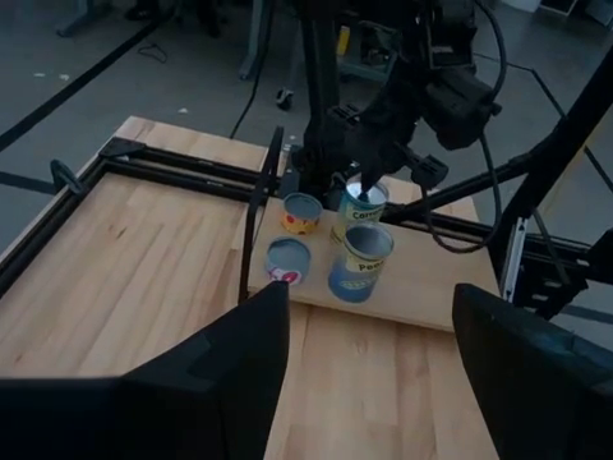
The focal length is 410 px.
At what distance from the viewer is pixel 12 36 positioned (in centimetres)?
278.5

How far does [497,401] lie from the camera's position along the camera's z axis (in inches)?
3.18

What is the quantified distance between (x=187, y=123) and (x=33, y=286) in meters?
2.038

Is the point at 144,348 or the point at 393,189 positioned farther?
the point at 393,189

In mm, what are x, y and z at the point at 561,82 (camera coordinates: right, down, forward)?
(2642, -1533, 4056)

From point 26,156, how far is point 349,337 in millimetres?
2017

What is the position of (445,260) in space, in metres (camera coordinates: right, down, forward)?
(0.237, 0.051, 0.687)

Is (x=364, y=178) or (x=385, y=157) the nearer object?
(x=385, y=157)

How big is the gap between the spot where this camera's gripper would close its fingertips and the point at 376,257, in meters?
0.422

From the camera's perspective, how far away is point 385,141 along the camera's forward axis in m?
0.518

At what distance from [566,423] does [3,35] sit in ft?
11.709

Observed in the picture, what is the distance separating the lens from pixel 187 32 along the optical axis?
131.87 inches

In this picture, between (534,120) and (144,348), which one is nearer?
(144,348)

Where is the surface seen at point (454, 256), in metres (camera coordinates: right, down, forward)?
(0.257, 0.045, 0.699)

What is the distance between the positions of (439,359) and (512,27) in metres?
5.562

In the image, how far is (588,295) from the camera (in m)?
2.049

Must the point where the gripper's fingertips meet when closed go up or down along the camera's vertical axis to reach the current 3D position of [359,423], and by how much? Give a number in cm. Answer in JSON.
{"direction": "down", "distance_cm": 22.1}

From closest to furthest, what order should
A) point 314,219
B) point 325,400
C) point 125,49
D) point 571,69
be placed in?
point 325,400 < point 314,219 < point 125,49 < point 571,69

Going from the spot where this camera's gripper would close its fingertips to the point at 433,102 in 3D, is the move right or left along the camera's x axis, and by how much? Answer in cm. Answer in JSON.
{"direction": "right", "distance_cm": 12.5}

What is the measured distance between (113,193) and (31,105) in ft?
6.670

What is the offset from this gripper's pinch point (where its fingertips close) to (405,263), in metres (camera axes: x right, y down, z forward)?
(0.142, 0.035, 0.554)

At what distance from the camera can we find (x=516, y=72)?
4.141 meters

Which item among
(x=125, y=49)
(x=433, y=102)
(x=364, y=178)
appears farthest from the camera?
(x=125, y=49)

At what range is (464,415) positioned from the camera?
0.537 meters

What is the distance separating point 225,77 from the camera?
2948mm

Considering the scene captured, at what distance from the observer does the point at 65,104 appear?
2371 mm

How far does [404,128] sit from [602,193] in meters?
3.127
